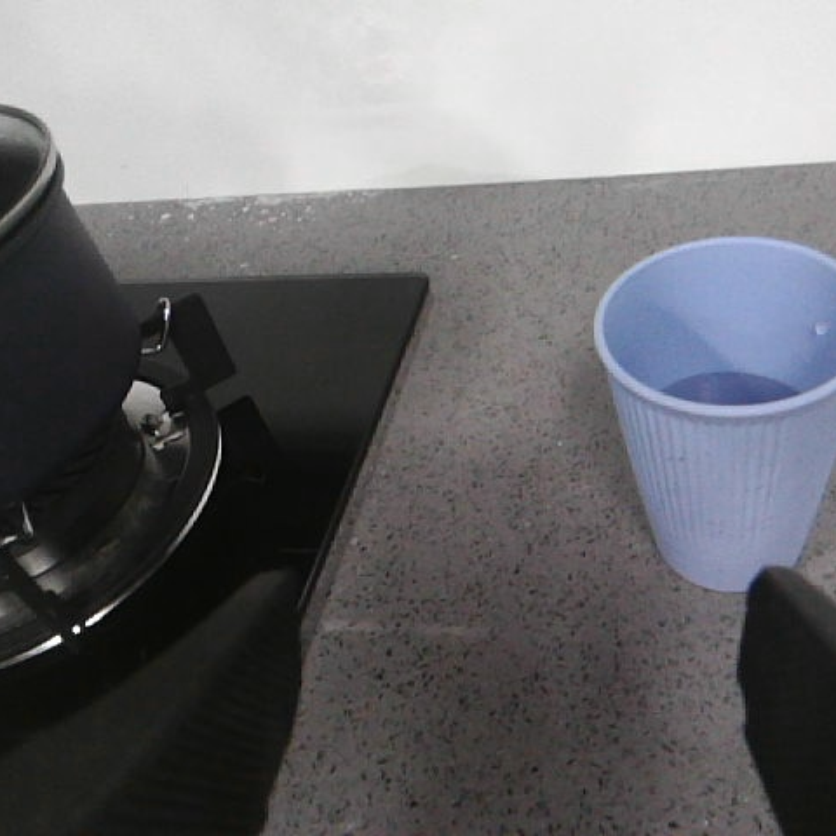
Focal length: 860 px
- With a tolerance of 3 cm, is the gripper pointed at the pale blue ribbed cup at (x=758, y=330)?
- no
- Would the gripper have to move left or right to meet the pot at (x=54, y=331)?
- left
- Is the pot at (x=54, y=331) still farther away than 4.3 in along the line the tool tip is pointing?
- yes
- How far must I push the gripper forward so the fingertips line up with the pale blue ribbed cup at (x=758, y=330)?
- 7.4 in
